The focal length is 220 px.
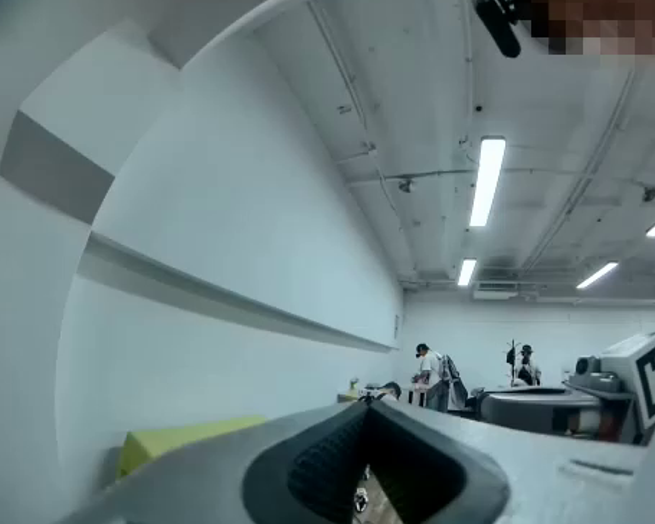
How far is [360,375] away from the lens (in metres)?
2.784

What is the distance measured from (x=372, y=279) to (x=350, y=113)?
205.4 cm

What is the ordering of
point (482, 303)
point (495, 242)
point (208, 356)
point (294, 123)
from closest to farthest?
point (208, 356) < point (294, 123) < point (495, 242) < point (482, 303)

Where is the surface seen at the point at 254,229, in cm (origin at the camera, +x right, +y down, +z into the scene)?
(-42.5, -19.2, 127.6)

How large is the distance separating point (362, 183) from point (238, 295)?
5.776 feet

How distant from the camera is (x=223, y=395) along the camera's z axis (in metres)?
1.103

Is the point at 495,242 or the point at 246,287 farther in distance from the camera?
the point at 495,242

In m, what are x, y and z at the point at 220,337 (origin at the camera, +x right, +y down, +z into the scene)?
(-0.624, 0.412, 1.170)

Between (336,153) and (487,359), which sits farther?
(487,359)

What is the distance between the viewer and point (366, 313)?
2763mm

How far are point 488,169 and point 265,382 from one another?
241.1 centimetres

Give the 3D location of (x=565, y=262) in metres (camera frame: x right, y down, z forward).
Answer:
(4.663, -0.205, 2.835)

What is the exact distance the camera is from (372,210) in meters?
2.786

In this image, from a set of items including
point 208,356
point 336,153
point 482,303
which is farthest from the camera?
point 482,303

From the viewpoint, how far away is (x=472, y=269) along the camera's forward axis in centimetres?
298.8

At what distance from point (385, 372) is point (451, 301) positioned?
90.78 inches

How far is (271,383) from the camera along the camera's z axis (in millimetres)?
1436

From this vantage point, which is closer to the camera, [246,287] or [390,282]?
[246,287]

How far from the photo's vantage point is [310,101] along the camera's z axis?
1.667 metres

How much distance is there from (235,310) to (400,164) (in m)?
2.107

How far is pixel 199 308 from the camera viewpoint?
3.560 ft

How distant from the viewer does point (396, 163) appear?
87.06 inches

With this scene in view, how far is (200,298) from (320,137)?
5.570ft
